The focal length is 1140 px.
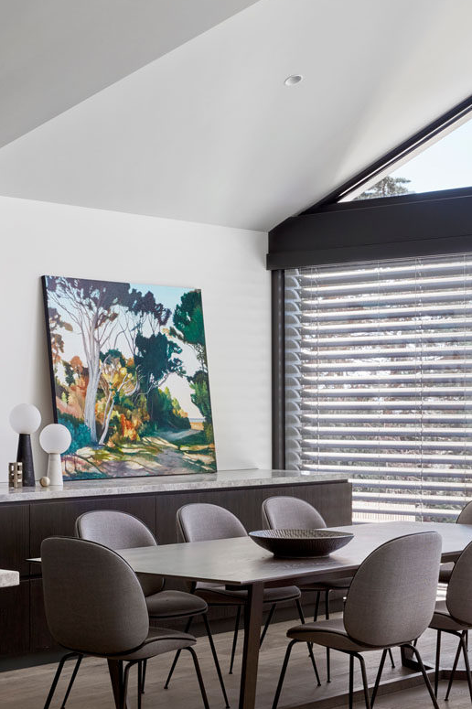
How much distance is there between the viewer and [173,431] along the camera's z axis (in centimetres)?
777

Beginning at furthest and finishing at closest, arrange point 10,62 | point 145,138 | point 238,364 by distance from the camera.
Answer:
1. point 238,364
2. point 145,138
3. point 10,62

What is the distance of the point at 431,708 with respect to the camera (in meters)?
5.18

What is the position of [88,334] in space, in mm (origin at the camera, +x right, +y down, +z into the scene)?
(-950, -129, 7291)

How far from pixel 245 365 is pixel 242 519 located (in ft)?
5.56

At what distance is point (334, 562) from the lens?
15.5ft

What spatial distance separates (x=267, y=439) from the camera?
8.78 meters

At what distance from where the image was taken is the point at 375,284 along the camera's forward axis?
8467 millimetres

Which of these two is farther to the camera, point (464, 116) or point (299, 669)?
point (464, 116)

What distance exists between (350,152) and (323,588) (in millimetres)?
3468

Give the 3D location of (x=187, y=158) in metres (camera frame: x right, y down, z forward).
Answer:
(-0.32, -1.27, 7.45)

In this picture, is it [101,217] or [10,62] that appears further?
[101,217]

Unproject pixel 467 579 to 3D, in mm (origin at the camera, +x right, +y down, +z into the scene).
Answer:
(972, 944, 4787)

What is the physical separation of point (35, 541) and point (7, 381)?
1.27 m

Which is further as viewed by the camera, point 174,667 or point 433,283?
point 433,283

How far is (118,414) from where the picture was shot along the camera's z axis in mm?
7392

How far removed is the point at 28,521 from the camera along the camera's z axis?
19.3 ft

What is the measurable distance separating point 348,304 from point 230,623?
2.72m

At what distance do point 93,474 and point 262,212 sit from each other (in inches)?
100

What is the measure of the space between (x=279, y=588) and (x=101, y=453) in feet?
5.99

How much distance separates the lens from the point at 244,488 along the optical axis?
7.25m

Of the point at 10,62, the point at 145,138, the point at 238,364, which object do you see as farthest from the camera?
the point at 238,364

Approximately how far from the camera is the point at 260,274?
8.82m
